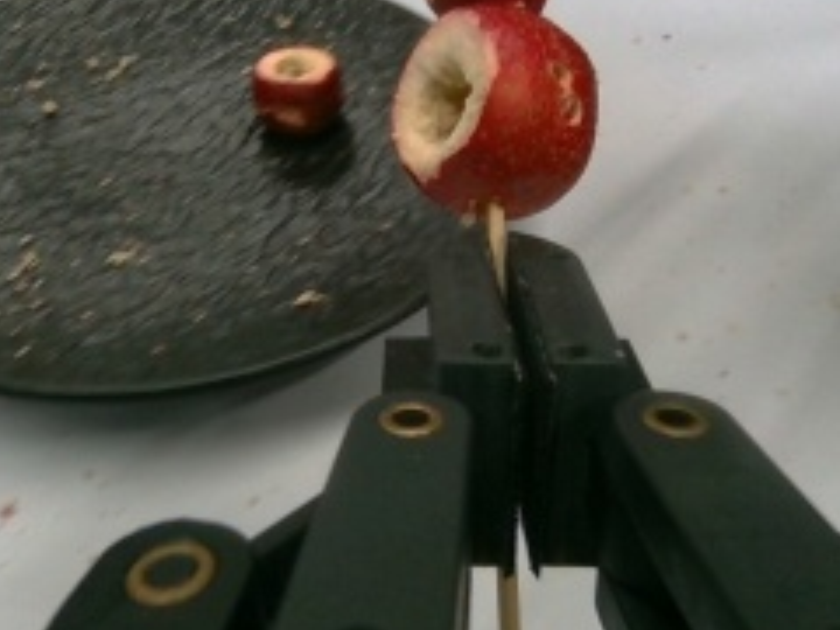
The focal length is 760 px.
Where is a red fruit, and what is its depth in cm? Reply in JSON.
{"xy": [495, 99], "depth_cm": 8.8}
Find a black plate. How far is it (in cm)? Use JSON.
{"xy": [103, 246], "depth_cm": 20.8}
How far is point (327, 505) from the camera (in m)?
0.06
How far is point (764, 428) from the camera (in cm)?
19.2
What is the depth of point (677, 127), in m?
0.29
